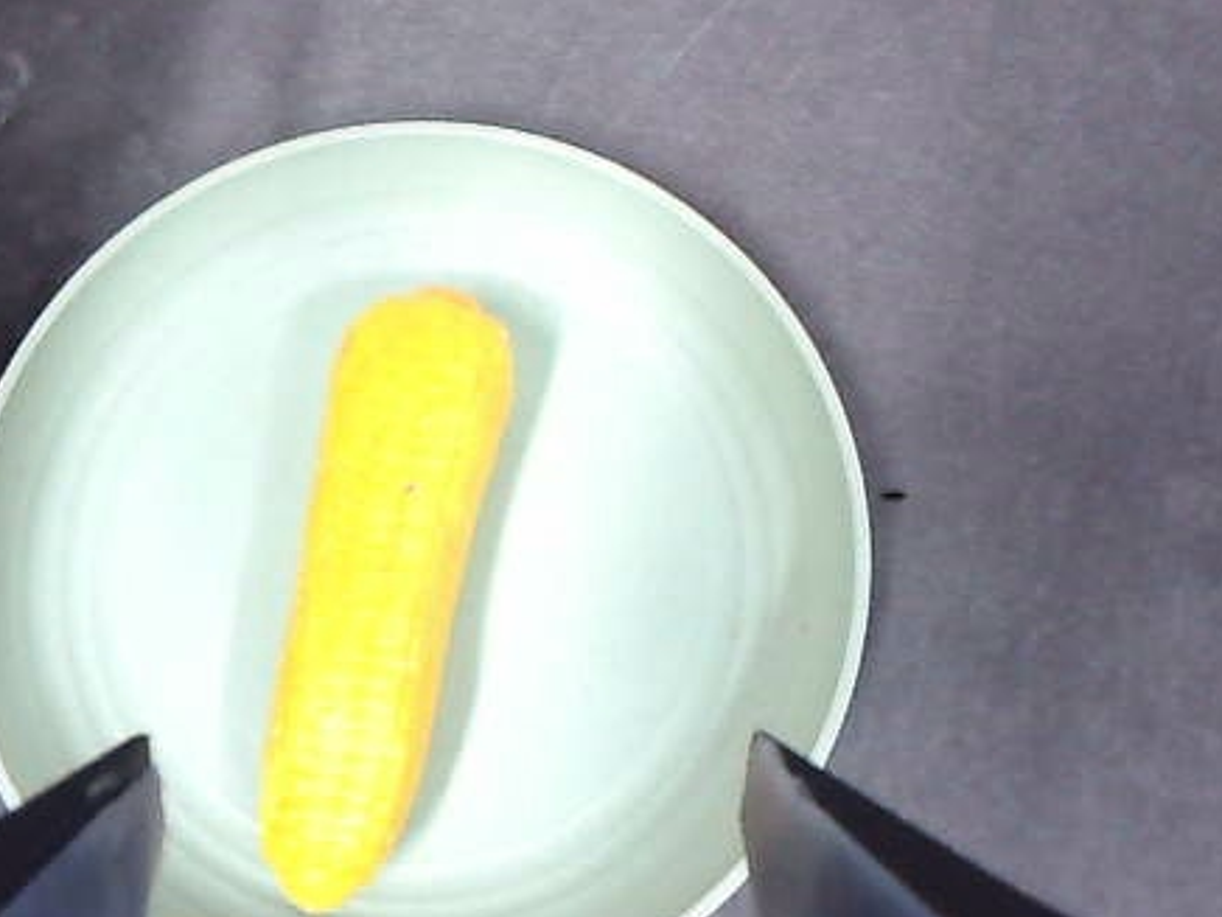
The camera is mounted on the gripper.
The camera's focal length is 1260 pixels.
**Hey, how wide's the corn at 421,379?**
About 3.4 cm across.

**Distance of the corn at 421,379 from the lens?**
26.7 cm, roughly.

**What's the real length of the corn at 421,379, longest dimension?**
About 13.4 cm, I think.

